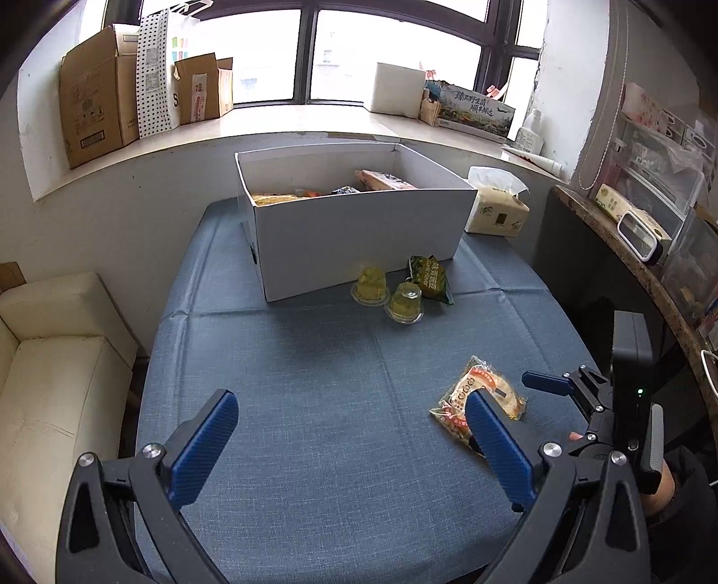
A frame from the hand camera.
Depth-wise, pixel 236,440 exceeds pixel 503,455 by 0.13 metres.
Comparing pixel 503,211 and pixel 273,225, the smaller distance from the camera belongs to pixel 273,225.
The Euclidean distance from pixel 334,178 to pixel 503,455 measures 0.46 metres.
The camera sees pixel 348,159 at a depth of 0.42 metres.
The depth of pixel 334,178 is 0.43 metres.
